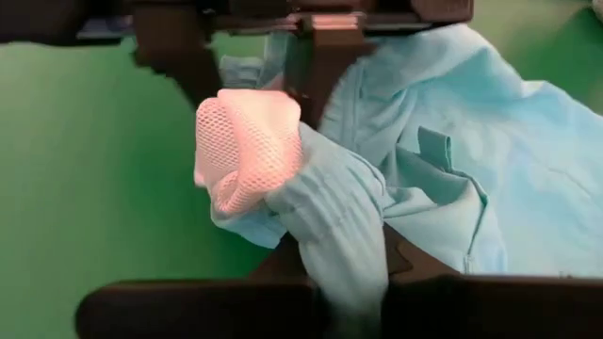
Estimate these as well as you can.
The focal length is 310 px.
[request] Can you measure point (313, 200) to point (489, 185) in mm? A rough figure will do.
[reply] 200 millimeters
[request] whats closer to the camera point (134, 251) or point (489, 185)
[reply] point (134, 251)
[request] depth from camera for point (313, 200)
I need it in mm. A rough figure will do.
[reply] 70 millimeters
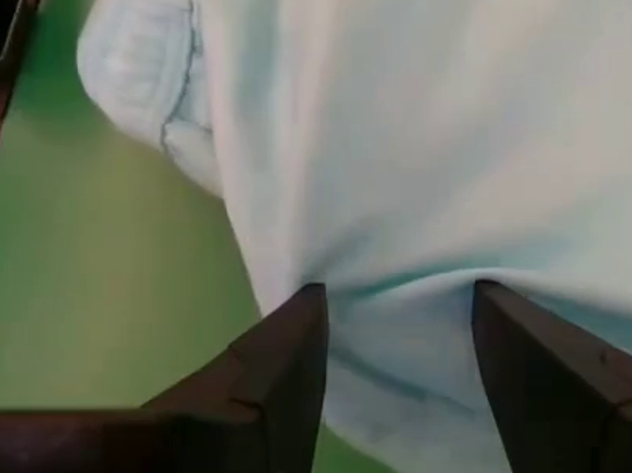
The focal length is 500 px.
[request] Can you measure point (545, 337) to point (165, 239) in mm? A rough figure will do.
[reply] 152 millimeters
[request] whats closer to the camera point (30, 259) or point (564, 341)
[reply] point (564, 341)
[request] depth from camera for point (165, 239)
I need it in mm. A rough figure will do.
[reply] 195 millimeters
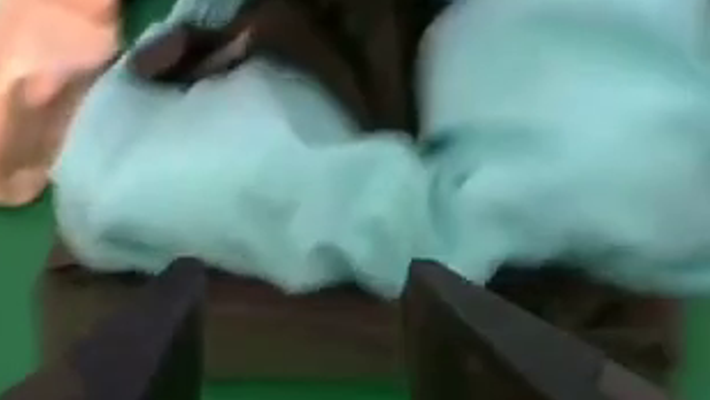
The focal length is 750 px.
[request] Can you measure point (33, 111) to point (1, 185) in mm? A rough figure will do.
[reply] 51 millimeters
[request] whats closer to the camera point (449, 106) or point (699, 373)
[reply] point (449, 106)
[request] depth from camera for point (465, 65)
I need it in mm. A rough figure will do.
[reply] 243 millimeters
